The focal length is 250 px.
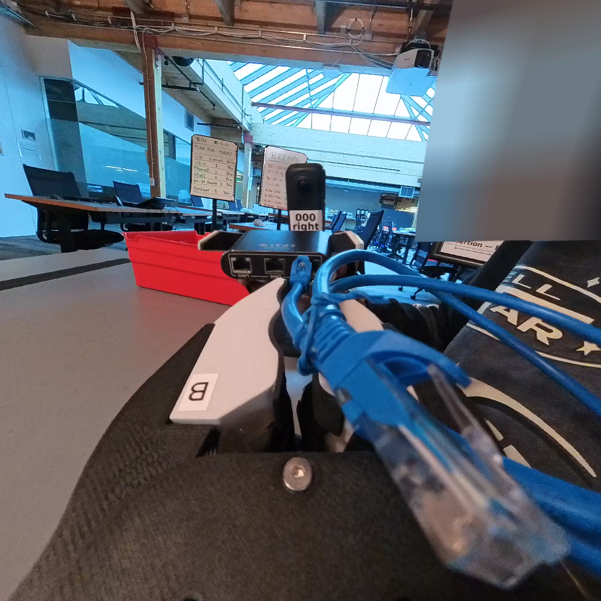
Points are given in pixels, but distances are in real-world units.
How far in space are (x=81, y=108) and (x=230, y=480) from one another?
6302 millimetres

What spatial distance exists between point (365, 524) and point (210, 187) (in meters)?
1.68

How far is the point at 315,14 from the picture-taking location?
10.084 feet

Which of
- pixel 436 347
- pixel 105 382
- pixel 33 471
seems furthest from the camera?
pixel 436 347

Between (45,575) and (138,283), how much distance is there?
535 millimetres

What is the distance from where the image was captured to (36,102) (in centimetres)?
396.5

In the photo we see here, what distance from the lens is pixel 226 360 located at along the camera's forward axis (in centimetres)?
7.9

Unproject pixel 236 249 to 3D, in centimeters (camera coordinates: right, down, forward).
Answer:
(-4.7, -3.8, 18.5)

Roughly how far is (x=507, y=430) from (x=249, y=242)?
0.687 feet

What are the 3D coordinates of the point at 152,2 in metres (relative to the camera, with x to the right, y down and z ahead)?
(-2.024, -4.080, 3.451)

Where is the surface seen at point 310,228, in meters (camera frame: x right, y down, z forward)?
(0.013, -0.087, 0.304)

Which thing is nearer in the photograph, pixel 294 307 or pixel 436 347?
pixel 294 307

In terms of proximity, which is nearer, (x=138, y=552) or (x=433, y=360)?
(x=138, y=552)

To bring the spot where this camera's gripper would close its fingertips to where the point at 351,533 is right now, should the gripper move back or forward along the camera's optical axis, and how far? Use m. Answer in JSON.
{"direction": "back", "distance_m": 0.102}

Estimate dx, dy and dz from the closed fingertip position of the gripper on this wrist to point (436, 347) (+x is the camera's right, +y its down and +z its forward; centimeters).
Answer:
(17.5, 7.0, 17.8)

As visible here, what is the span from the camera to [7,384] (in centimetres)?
22.0

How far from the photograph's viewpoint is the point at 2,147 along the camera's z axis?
366.3cm

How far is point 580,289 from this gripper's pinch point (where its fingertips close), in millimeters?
188

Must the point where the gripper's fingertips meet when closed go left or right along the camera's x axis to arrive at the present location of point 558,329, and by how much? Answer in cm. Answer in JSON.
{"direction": "right", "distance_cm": 17.1}

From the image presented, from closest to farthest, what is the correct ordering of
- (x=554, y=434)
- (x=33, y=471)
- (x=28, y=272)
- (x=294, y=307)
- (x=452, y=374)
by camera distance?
(x=452, y=374), (x=294, y=307), (x=554, y=434), (x=33, y=471), (x=28, y=272)

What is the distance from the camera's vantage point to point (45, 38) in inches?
147.18

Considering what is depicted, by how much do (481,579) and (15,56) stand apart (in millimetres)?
6555

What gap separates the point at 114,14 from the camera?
3.53 metres

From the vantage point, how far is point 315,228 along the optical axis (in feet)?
1.00

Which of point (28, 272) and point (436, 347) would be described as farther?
point (28, 272)

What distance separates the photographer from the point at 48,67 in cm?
385.5

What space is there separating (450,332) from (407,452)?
32.3cm
